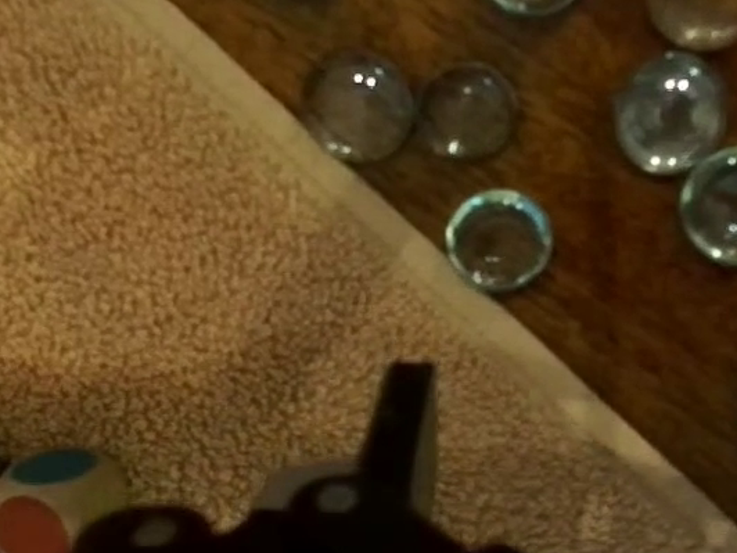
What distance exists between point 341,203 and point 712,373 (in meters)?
0.077

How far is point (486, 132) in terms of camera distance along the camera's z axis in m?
0.182

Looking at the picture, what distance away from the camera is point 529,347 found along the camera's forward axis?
19.2cm

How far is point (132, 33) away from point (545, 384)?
0.330 ft

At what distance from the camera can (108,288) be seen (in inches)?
8.27

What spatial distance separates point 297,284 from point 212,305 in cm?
1.8

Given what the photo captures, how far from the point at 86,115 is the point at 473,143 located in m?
0.074

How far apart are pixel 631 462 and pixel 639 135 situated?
63 millimetres

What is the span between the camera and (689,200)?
172 millimetres

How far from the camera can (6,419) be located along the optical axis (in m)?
0.225

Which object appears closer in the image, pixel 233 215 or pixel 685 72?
pixel 685 72

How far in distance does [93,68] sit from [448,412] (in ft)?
0.303

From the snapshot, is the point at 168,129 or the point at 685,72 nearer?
the point at 685,72

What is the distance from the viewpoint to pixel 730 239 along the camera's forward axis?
171mm

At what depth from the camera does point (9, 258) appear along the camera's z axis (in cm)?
21.4

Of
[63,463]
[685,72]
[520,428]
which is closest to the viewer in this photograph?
[685,72]

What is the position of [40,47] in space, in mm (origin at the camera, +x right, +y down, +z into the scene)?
(-60, -42, 200)

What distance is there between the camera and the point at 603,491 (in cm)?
19.3

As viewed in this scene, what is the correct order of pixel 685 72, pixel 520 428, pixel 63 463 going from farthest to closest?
pixel 63 463 > pixel 520 428 > pixel 685 72

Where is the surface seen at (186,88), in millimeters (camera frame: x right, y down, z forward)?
(-33, -35, 195)

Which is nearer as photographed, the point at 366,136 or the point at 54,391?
the point at 366,136

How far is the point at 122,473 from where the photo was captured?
22.0 cm

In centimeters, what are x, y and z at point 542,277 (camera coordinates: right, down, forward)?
(3.3, 0.0, 18.9)
